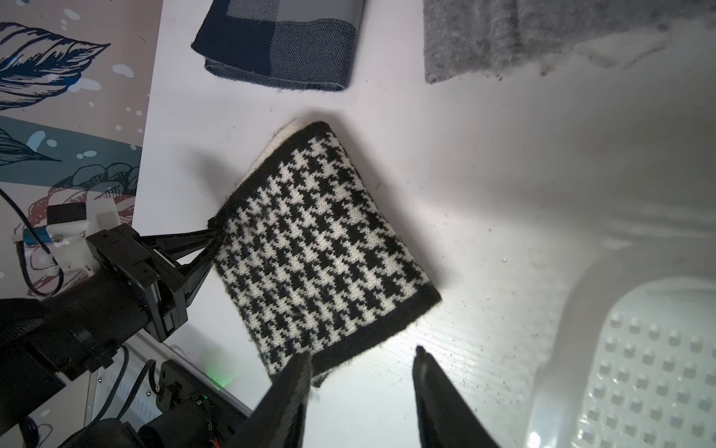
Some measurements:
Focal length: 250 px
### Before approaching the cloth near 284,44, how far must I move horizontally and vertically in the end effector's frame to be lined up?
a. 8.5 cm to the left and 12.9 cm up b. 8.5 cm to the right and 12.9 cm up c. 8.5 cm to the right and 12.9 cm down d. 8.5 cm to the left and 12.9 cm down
a

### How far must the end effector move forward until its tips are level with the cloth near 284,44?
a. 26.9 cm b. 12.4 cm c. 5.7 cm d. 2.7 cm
a

